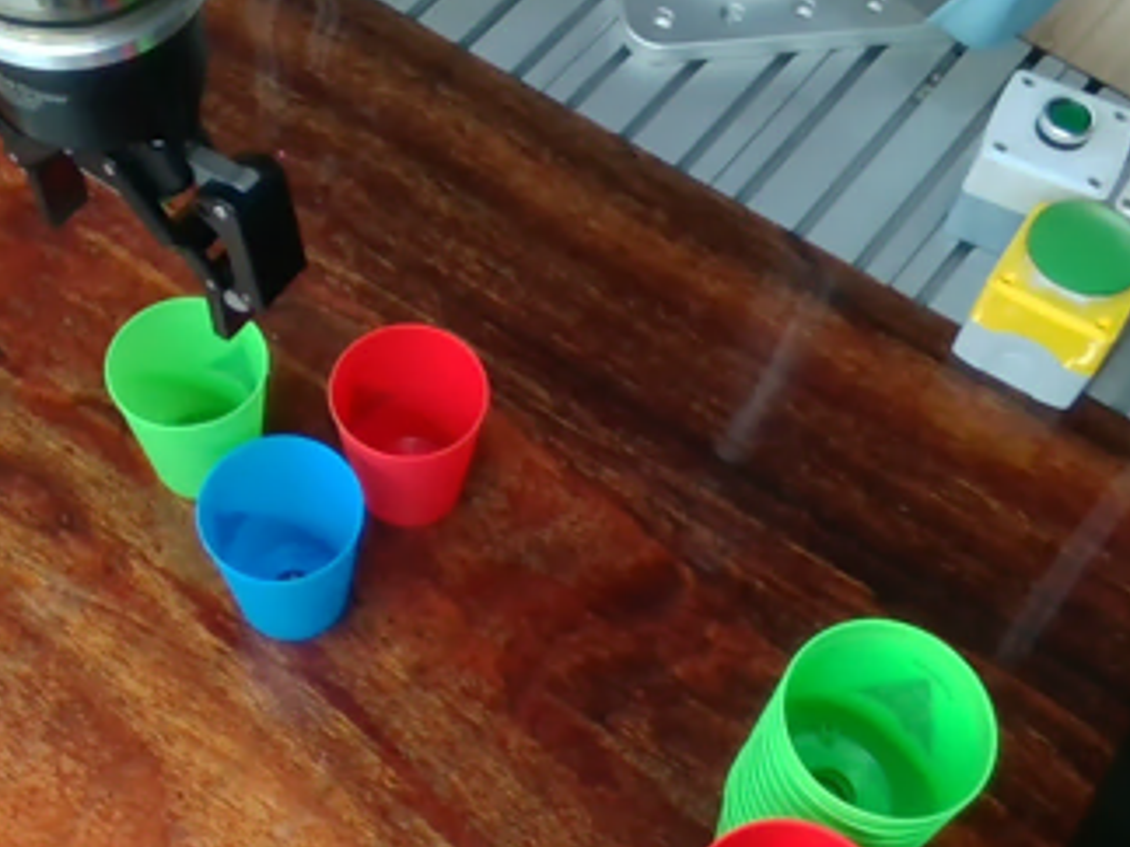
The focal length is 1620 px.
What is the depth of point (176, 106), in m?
0.54
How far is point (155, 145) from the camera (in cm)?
54.6
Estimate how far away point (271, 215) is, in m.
0.56
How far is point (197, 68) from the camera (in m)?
0.54
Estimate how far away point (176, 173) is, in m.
0.55
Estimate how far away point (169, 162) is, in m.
0.55
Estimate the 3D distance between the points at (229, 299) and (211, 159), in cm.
7.0
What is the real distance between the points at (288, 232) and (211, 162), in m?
0.04
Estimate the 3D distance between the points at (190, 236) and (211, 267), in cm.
1.4
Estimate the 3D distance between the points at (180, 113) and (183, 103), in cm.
0.4
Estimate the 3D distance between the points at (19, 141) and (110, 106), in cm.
9.5
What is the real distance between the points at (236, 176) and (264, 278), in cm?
4.9
